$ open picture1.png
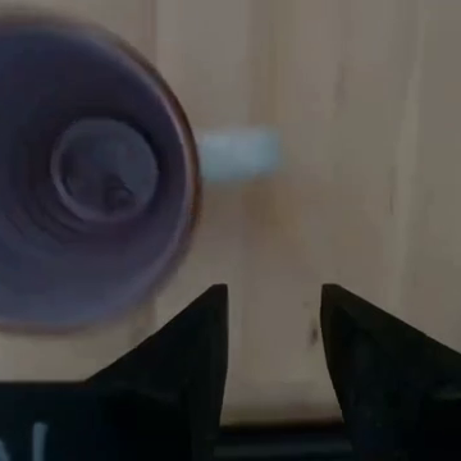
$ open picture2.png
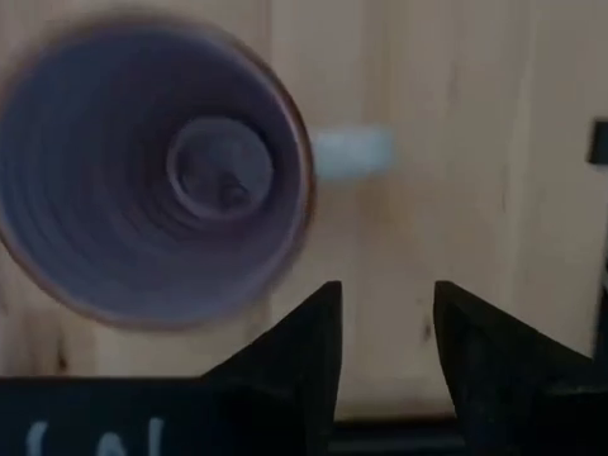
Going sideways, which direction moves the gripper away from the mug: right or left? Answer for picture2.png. Right.
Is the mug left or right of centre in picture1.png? Left.
